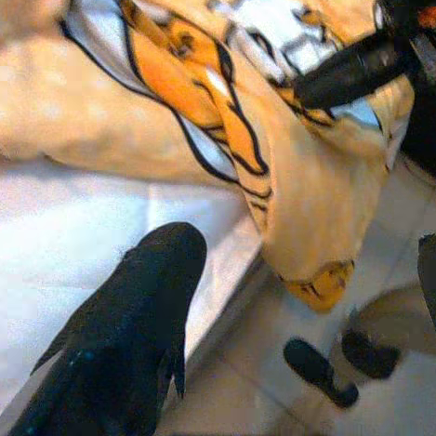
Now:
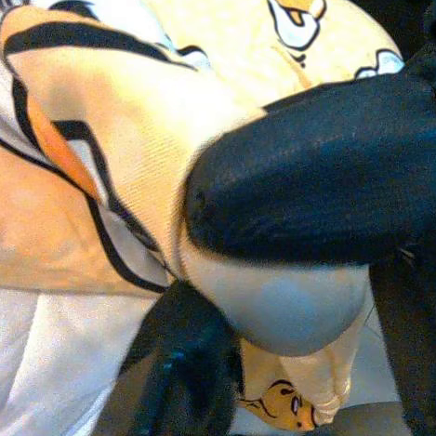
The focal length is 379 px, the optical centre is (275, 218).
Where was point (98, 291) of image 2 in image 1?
[188, 179]
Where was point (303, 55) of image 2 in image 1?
out of view
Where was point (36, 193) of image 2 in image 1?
[144, 109]
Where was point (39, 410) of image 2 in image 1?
hidden
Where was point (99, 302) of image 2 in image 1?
[190, 188]
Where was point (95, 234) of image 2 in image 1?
[184, 137]
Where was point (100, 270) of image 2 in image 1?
[190, 162]
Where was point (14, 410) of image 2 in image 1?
hidden
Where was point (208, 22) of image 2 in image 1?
out of view
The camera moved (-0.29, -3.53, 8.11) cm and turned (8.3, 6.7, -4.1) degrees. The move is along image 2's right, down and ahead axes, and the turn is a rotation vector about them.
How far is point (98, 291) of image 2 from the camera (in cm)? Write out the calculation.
In image 1: (188, 179)
Lens distortion: small
Corrected for the turn = (188, 179) rotated by (-8.3, -6.7, 4.1) degrees = (142, 226)
Shift in y = 226 − 291 = -65 px
Pixels from centre = 226 − 218 = 8 px
Depth = (focal length × move down − pixels from centre × move ahead) ÷ shift = (379 × (-3.53) − 8 × 8.11) ÷ (-65) = (-1337.87 − 64.88) ÷ (-65) = -1402.75 ÷ (-65) = 21.6 cm
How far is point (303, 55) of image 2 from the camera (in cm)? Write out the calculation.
In image 1: out of view, so can't triangulate
Depth by eye ≈ 43.1 cm
